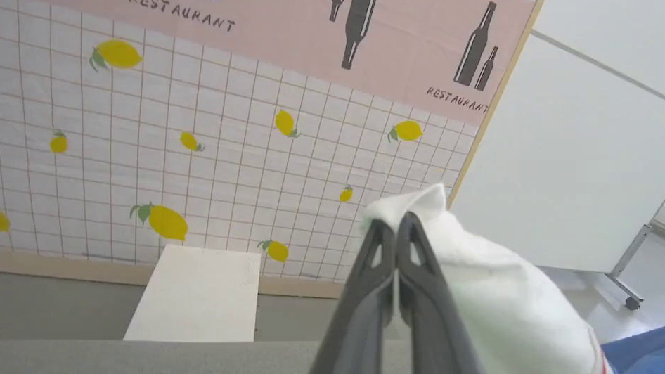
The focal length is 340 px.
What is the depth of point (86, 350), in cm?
35.6
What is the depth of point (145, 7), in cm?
58.4
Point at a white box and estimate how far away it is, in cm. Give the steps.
Pixel: (195, 296)
Edge pixels: (144, 291), (257, 303)
Apparent size = sqrt((257 - 144)^2 + (303 - 291)^2) = 114 px
True size ≈ 22.6 cm
Depth = focal length * true size / apparent size = 340 * 22.6 / 114 = 67.4 cm
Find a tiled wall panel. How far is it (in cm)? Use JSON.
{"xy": [74, 134], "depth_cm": 64.9}
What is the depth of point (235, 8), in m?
0.62
